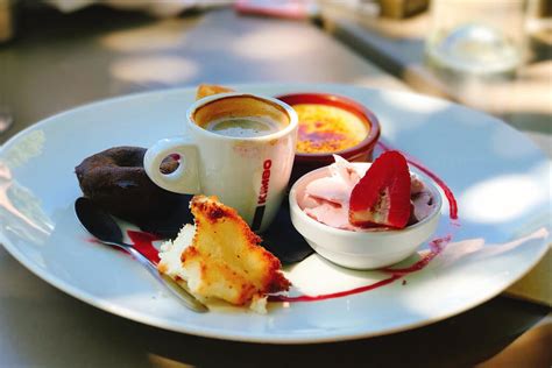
Camera distance of the cream-colored dessert at column 221, row 257? 61.1 cm.
how far the cream-colored dessert at column 221, row 257 from the dark chocolate dessert at column 129, row 188 8.8 cm.
Estimate the camera's range to pixel column 528, row 210. 69.4 cm.
The red strawberry slice at column 382, row 193: less than 83 cm from camera? Yes.
